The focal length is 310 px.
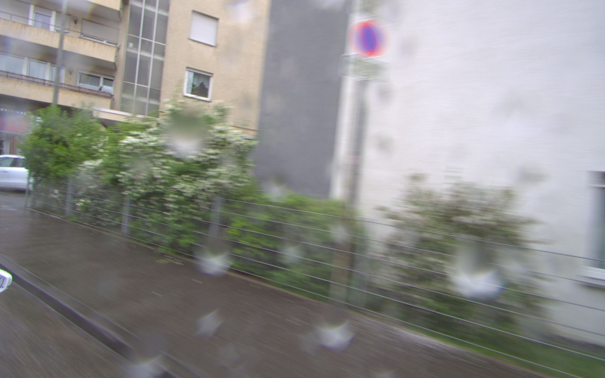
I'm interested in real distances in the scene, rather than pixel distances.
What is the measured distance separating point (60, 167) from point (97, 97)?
11.5 m

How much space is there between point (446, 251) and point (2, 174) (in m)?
16.0

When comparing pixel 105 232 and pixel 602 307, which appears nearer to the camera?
pixel 602 307

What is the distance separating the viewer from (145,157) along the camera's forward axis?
5.73m

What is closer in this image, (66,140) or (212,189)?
(212,189)

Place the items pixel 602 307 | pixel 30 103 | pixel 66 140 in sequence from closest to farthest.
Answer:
pixel 602 307 < pixel 66 140 < pixel 30 103

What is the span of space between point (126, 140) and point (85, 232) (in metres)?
2.87

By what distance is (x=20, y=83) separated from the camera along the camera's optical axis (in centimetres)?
1561

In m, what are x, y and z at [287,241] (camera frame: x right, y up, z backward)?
(-0.26, -0.64, -4.74)

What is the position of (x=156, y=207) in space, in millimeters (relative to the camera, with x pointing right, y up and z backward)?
(-2770, -174, -5851)

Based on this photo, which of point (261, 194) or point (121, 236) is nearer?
point (261, 194)

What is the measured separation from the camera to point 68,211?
24.8ft

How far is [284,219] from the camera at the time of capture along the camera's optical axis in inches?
179

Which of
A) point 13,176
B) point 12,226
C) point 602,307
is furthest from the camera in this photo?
point 13,176

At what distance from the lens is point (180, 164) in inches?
223

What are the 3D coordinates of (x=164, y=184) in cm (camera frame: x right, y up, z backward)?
(-252, 22, -560)

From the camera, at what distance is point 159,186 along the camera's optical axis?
18.7 feet

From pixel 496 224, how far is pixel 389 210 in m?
2.14

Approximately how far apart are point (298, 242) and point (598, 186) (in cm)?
425

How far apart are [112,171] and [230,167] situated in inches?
146

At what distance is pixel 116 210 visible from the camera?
7.15m

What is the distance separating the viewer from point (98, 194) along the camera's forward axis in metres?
7.06

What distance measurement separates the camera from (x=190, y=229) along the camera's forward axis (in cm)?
537
